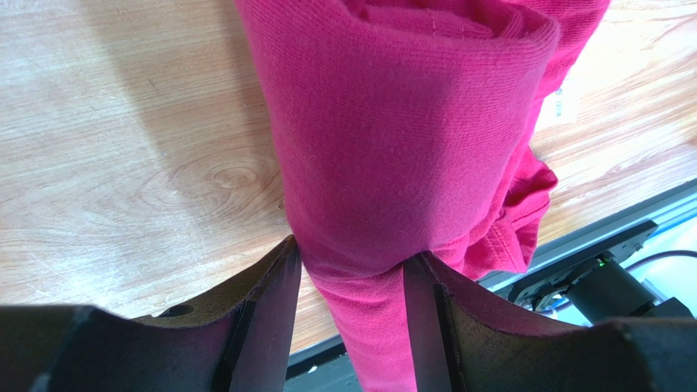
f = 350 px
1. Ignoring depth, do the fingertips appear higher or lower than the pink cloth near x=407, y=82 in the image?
Lower.
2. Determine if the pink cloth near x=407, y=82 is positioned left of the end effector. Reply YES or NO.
NO.
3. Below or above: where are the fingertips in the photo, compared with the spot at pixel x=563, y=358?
Above.
